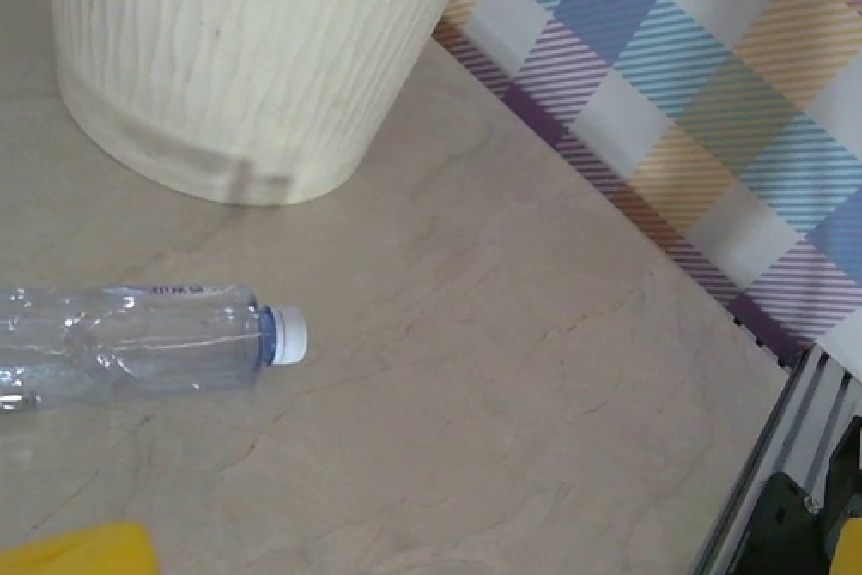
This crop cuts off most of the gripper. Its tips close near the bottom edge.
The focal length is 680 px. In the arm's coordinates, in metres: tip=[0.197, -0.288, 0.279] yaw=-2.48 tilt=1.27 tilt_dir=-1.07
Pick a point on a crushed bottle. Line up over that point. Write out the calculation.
Crushed bottle: at (112, 344)
Where the gripper would land: below the picture
Gap right in the picture ≈ -0.091 m
Gap up in the picture ≈ 0.166 m
Picture right, in the arm's axes = (cos(yaw), sin(yaw)) = (cos(-2.48), sin(-2.48)) = (-0.789, -0.614)
Picture up, in the arm's axes = (-sin(yaw), cos(yaw)) = (0.614, -0.789)
Move = gap right × picture right + gap up × picture up = -0.091 × (-0.789, -0.614) + 0.166 × (0.614, -0.789) = (0.174, -0.075) m
Target = tip + move = (0.197, -0.288) + (0.174, -0.075) = (0.371, -0.363) m
Distance to move = √(0.174² + (-0.075)²) = 0.189 m
Already lined up (within 0.02 m)? 0.189 ≥ 0.02, so no
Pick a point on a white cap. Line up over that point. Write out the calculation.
White cap: at (287, 335)
Where the gripper would land: below the picture
Gap right in the picture ≈ -0.015 m
Gap up in the picture ≈ 0.204 m
Picture right, in the arm's axes = (cos(yaw), sin(yaw)) = (cos(-2.48), sin(-2.48)) = (-0.789, -0.614)
Picture up, in the arm's axes = (-sin(yaw), cos(yaw)) = (0.614, -0.789)
Move = gap right × picture right + gap up × picture up = -0.015 × (-0.789, -0.614) + 0.204 × (0.614, -0.789) = (0.137, -0.152) m
Target = tip + move = (0.197, -0.288) + (0.137, -0.152) = (0.334, -0.440) m
Distance to move = √(0.137² + (-0.152)²) = 0.205 m
Already lined up (within 0.02 m)? 0.205 ≥ 0.02, so no
